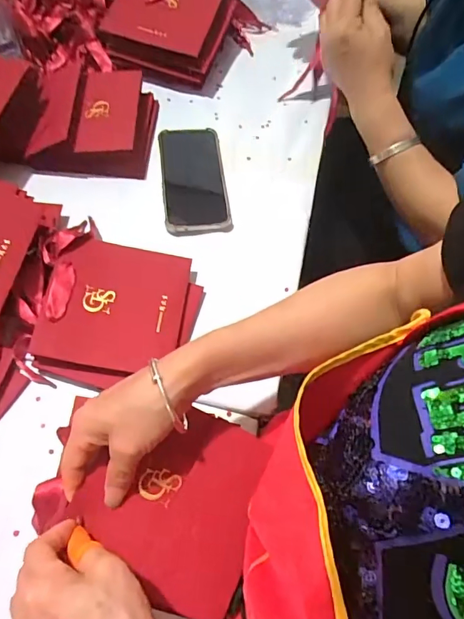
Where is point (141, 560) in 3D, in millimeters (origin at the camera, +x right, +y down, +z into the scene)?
(-65, 181, 315)

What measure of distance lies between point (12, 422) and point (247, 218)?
0.390 meters

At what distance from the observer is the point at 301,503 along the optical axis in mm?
220

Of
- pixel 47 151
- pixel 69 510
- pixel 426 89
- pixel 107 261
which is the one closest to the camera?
pixel 69 510

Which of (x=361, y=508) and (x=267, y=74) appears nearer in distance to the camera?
(x=361, y=508)

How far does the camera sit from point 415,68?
652mm

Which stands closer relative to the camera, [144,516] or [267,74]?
[144,516]

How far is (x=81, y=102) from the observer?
57.6 centimetres

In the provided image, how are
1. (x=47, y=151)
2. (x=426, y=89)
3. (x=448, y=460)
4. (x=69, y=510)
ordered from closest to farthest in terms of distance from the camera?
(x=448, y=460) < (x=69, y=510) < (x=47, y=151) < (x=426, y=89)

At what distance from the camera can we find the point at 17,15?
0.598 meters

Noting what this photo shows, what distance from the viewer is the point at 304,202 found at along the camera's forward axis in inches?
24.64

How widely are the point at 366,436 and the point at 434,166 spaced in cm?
45.7

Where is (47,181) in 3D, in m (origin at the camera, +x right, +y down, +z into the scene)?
(-0.237, -0.164, 0.571)

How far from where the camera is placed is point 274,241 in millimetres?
644

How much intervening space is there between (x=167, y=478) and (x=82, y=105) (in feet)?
1.556

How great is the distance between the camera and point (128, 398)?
0.308 meters

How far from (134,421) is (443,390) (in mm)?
198

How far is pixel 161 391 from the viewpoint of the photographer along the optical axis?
0.997ft

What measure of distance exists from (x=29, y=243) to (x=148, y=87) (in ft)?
1.042

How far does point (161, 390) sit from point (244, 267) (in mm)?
371

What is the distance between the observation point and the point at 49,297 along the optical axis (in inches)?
17.42

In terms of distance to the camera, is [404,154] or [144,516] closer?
[144,516]

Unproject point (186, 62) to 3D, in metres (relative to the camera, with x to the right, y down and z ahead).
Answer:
(-0.062, -0.335, 0.620)
